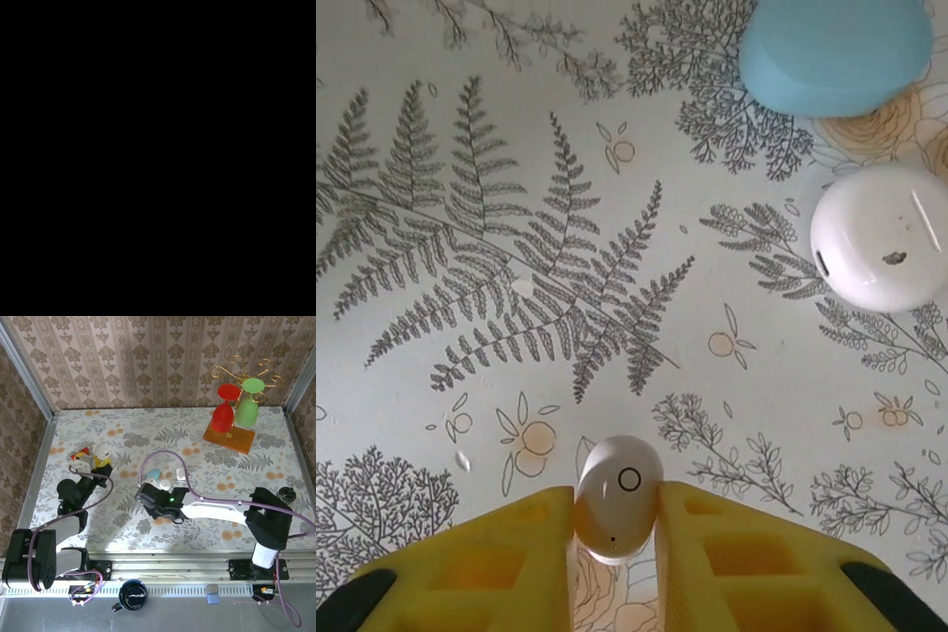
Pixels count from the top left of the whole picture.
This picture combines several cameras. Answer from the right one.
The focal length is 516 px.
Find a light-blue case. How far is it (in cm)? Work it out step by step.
Location: (836, 54)
Edge pixels: (739, 59), (930, 59)
Span in the image = 930 - 739 = 191 px
Actual span ~ 6.0 cm
Distance = focal length * actual span / span in the image = 516 * 6.0 / 191 = 16.2 cm
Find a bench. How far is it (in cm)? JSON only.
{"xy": [384, 396], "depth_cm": 16.1}
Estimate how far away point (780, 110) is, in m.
0.175
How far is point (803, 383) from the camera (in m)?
0.172
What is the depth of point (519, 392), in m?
0.165
